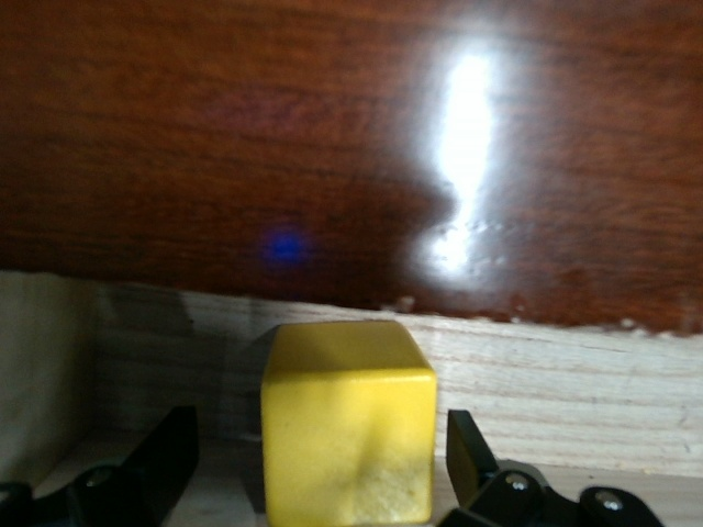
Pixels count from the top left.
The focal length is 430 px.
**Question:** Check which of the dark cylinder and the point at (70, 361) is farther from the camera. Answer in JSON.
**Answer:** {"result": null}

